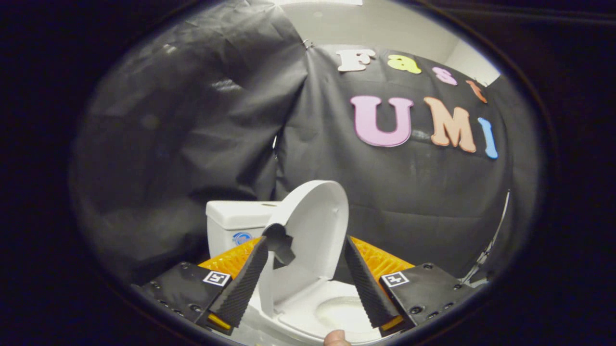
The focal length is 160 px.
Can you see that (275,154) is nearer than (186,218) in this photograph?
No

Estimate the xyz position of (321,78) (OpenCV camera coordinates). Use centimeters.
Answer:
(6.6, -76.7, 84.0)

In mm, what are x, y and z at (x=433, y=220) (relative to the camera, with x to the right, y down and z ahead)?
(513, 201, 497)

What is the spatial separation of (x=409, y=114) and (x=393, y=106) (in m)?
0.10

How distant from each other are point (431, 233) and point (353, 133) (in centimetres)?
63.7

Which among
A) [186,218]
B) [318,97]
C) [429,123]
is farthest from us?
[318,97]

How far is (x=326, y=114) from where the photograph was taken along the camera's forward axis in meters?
0.78

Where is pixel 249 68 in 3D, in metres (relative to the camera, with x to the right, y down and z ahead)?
(-0.322, -0.656, 0.569)

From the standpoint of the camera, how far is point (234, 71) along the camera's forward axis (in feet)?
1.67

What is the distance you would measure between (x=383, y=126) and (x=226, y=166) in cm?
72.6

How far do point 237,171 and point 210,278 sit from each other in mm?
578

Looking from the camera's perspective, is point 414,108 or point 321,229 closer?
point 321,229

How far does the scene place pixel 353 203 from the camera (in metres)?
0.64

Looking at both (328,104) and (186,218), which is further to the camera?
(328,104)

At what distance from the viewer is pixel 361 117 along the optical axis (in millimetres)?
718

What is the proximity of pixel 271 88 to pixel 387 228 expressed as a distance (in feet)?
3.10

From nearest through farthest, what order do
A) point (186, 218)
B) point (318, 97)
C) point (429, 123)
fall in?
1. point (186, 218)
2. point (429, 123)
3. point (318, 97)

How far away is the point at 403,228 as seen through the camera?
540mm

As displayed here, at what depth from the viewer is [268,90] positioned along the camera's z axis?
66.3 centimetres

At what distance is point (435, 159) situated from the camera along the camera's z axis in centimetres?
54.6

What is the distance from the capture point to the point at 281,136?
82.3 centimetres

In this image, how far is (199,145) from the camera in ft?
1.51

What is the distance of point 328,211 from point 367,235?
0.30 m
